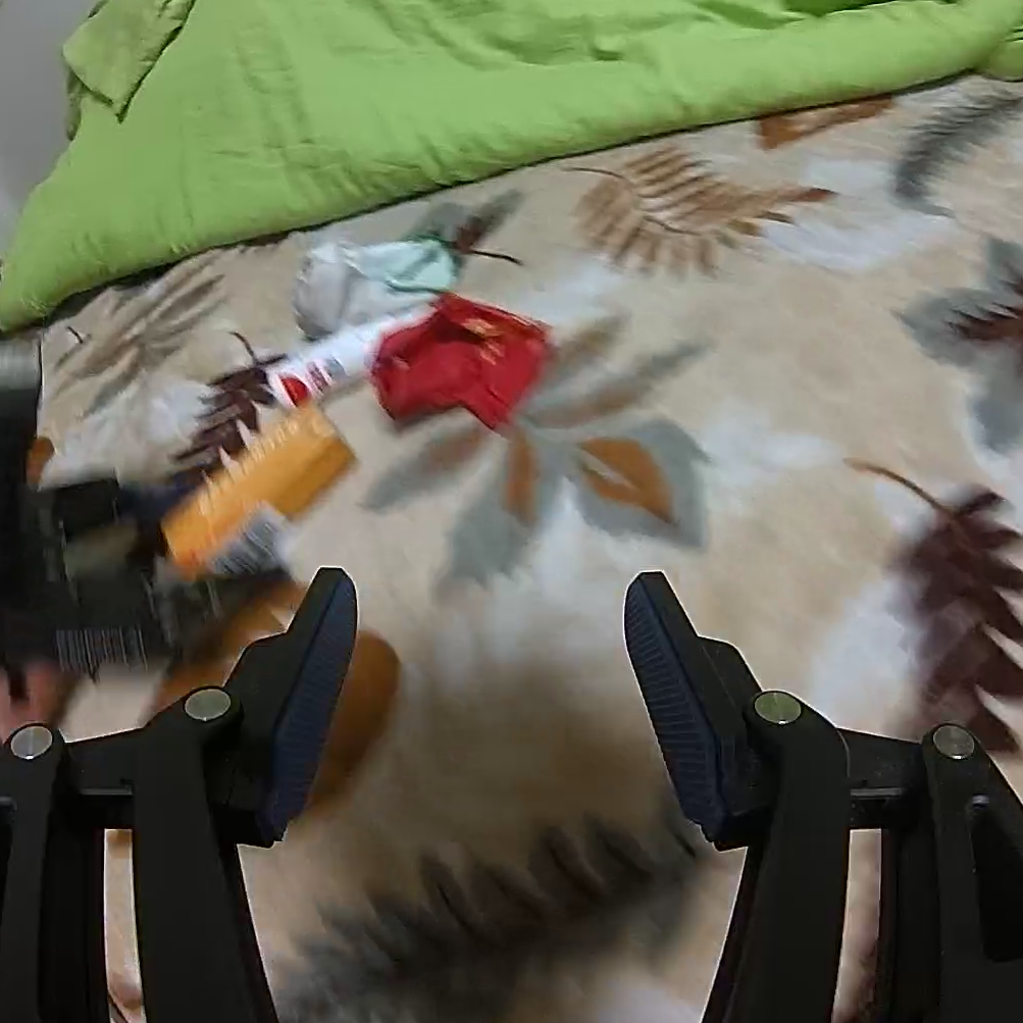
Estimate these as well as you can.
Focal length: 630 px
Query: I need the width of the red snack packet at (474, 358). (Unit: cm)
Result: 7.1
Query: What is the distance between the red snack packet at (474, 358) and the orange packet at (236, 515), measured point to point (cm)?
Result: 13.5
Query: the depth at the red snack packet at (474, 358) (cm)?
Result: 29.6
